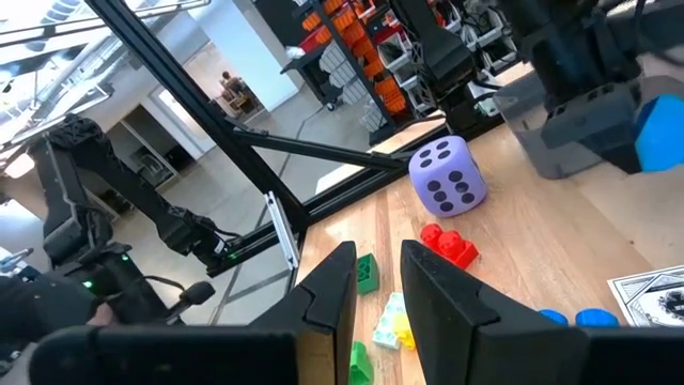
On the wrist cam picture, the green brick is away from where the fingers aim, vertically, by 7.8 in down.
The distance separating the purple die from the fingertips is 13.4 in.
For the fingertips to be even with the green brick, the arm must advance 11.5 in.
